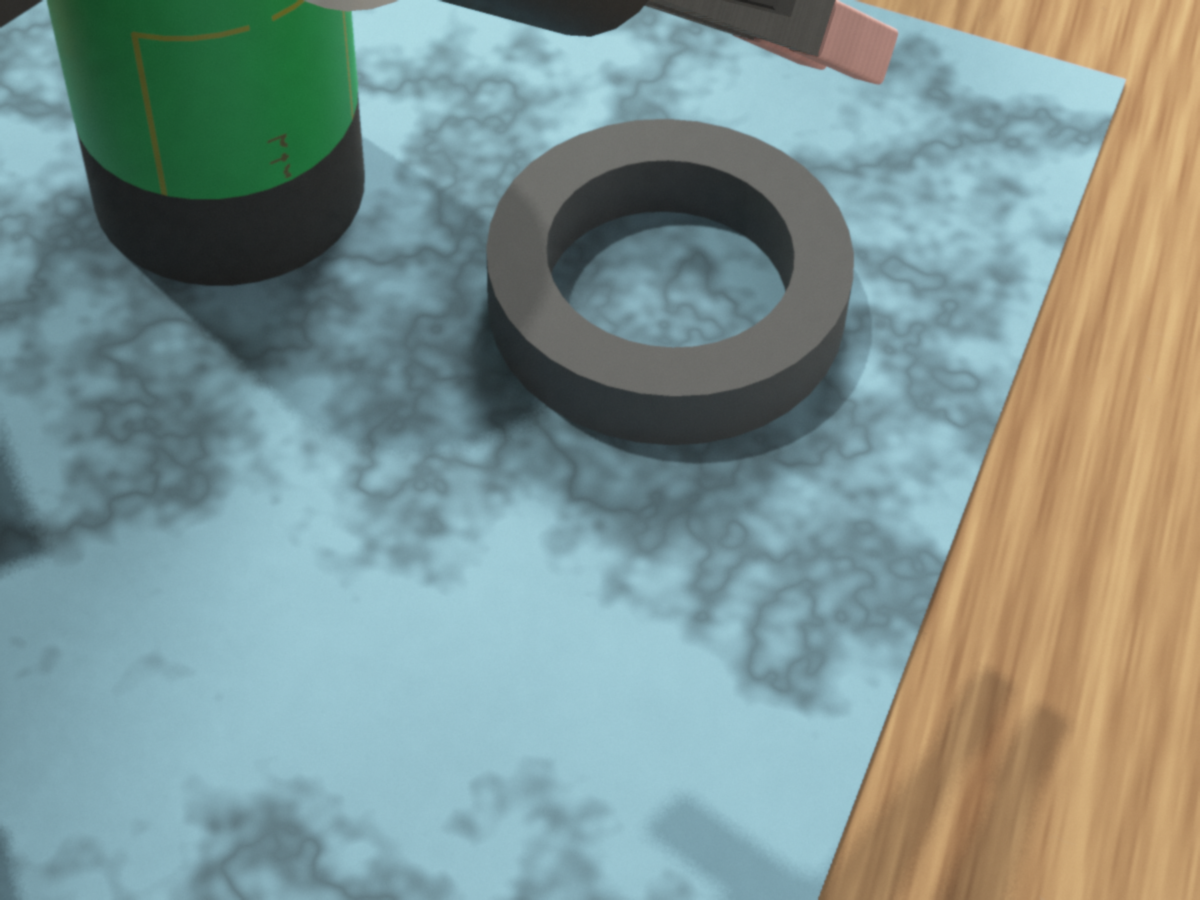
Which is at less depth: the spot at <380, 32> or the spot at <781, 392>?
The spot at <781, 392>

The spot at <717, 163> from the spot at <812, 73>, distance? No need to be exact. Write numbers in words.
Seventy-nine millimetres

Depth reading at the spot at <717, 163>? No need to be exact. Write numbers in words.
Seven hundred eight millimetres

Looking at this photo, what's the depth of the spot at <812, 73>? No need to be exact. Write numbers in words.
Seven hundred sixty-eight millimetres

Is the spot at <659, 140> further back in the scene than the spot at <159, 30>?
Yes

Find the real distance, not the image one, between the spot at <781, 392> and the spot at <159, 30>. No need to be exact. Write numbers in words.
Two hundred seven millimetres

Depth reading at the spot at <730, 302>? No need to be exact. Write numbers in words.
Seven hundred six millimetres

